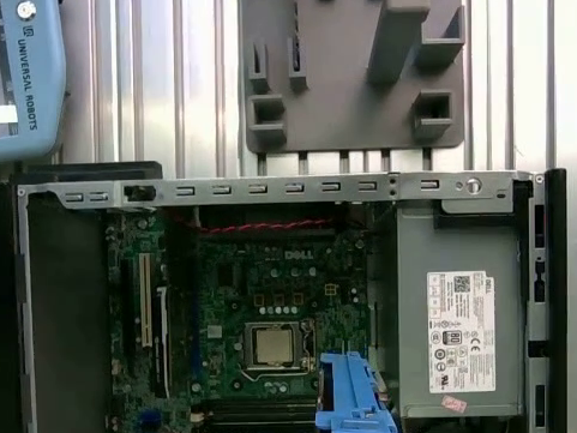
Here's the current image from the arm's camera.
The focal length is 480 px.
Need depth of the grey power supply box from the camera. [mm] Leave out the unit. 302
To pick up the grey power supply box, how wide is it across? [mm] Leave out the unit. 90
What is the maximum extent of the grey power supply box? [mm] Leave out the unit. 136
